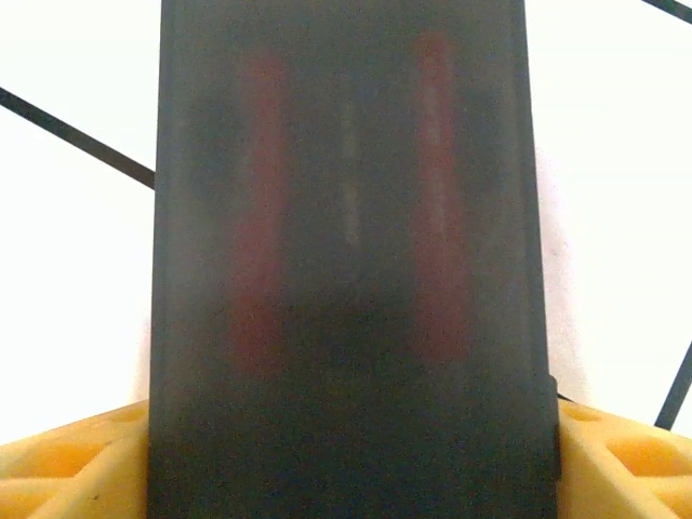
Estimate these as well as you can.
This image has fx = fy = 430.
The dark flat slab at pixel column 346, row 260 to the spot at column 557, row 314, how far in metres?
roughly 0.055 m
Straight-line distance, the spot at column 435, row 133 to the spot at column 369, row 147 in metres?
roughly 0.012 m
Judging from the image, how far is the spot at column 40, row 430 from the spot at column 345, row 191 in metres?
roughly 0.087 m
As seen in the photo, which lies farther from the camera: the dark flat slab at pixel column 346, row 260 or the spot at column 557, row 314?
the spot at column 557, row 314
